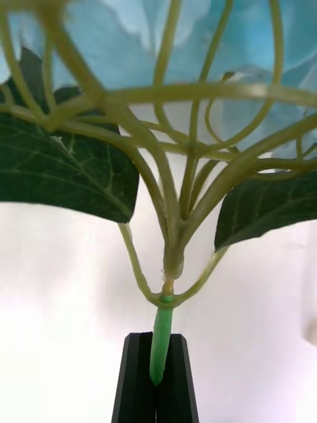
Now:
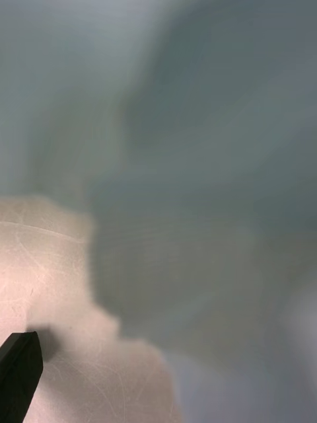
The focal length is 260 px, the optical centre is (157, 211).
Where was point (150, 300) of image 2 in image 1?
out of view
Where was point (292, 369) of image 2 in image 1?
out of view
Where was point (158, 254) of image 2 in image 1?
out of view
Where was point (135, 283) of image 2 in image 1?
out of view
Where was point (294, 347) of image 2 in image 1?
out of view
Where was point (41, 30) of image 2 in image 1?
out of view
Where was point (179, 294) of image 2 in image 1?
out of view
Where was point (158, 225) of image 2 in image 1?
out of view
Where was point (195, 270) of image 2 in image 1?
out of view
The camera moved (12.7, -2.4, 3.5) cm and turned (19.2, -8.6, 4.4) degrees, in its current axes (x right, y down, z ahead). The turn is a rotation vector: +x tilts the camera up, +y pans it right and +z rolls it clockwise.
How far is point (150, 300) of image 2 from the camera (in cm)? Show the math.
Same point in image 1: out of view, so can't triangulate
Estimated depth ≈ 10.4 cm
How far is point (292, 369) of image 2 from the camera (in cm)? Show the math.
Same point in image 1: out of view, so can't triangulate
Estimated depth ≈ 10.8 cm
